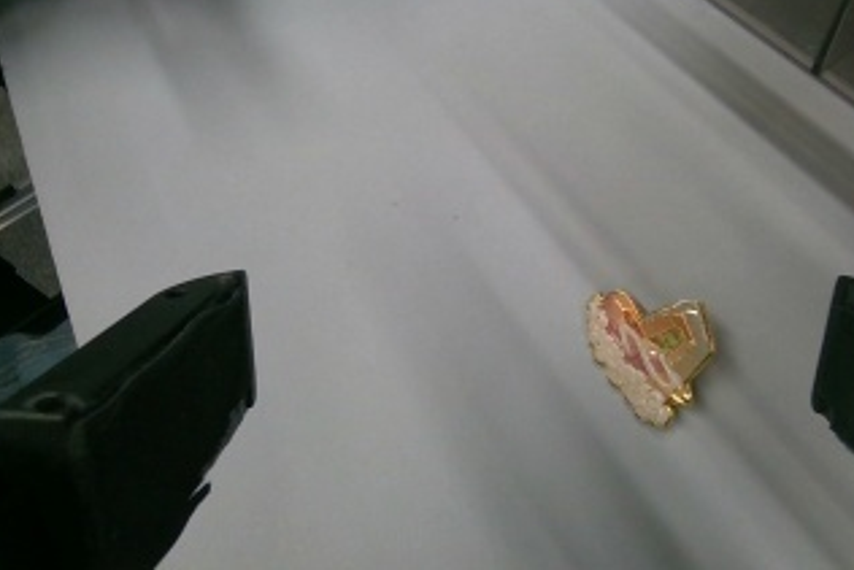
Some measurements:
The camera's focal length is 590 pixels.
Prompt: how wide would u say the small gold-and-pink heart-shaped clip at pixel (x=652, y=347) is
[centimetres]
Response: Somewhere near 2.8 centimetres.

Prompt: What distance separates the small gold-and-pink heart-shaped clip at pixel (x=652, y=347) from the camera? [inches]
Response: Approximately 6.0 inches.

